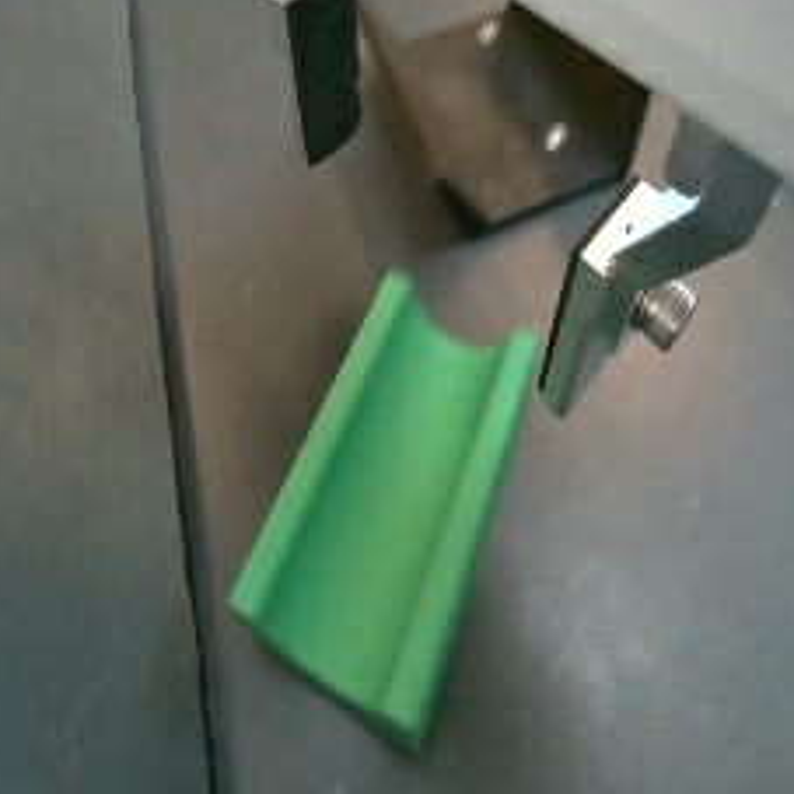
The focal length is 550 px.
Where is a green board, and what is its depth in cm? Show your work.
Position in the image: (358, 575)
Edges: (299, 463), (477, 544)
Size in pixels = √((477 - 299)² + (544 - 463)²) = 196 px
True size ≈ 5.7 cm
Distance from the camera = focal length × true size / size in pixels = 550 × 5.7 / 196 = 16.0 cm
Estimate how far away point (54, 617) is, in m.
0.146
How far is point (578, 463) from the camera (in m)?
0.203
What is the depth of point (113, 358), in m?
0.200
